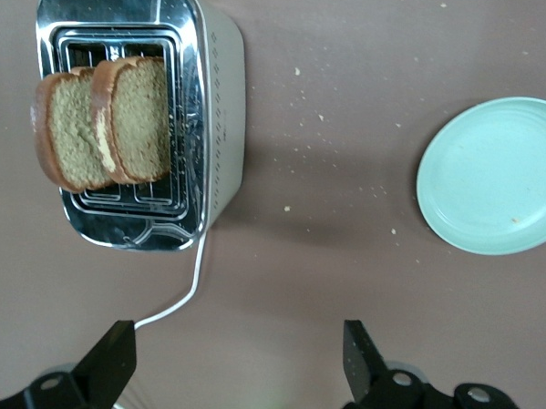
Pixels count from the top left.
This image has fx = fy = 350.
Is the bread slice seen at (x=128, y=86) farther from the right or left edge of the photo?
right
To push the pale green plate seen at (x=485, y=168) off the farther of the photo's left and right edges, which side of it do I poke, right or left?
right
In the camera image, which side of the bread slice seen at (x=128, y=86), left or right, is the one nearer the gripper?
right
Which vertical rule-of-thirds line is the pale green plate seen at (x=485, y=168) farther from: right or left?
left
